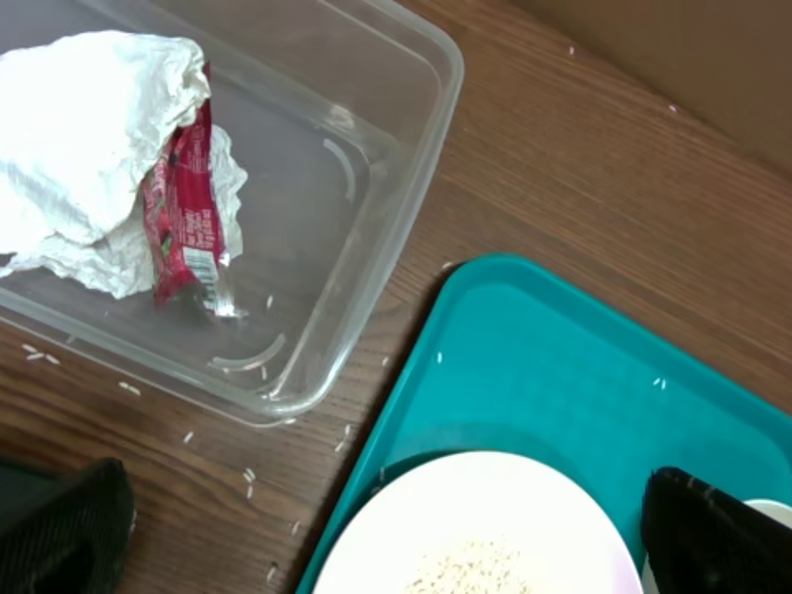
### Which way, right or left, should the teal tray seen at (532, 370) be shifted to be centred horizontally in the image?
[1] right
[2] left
2

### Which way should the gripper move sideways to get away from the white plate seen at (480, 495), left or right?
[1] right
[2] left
2

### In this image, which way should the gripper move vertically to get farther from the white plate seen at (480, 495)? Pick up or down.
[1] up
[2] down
1

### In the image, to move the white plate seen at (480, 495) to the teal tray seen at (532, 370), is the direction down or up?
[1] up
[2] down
1

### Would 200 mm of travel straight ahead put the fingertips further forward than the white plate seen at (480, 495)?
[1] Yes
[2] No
1

